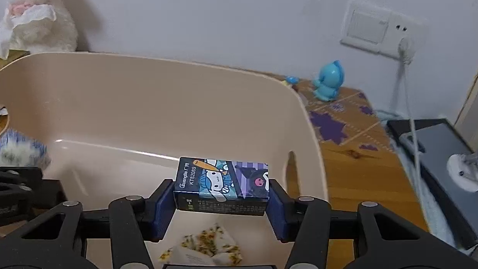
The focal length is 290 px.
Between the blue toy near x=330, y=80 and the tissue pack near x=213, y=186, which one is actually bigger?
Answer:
the blue toy
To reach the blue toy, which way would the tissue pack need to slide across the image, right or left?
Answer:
right
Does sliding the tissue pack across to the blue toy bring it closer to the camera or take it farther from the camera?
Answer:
farther
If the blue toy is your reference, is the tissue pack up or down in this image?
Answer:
down
